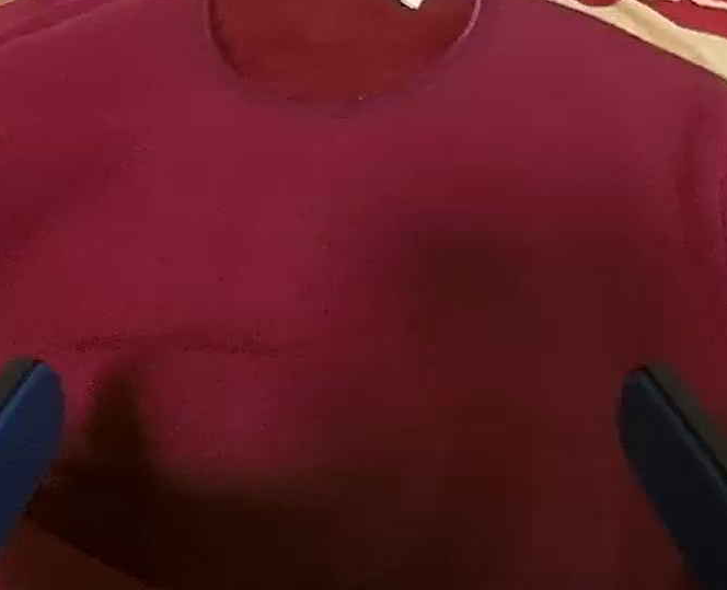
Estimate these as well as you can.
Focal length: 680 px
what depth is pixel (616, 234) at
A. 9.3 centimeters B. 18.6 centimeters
B
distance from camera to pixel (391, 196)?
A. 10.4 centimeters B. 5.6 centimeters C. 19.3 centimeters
C
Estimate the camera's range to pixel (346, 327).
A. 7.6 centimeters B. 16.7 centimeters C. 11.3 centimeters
B
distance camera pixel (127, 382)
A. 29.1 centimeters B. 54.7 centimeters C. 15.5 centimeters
C
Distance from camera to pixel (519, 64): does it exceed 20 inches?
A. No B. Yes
A
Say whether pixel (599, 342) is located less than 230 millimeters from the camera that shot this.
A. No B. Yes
B
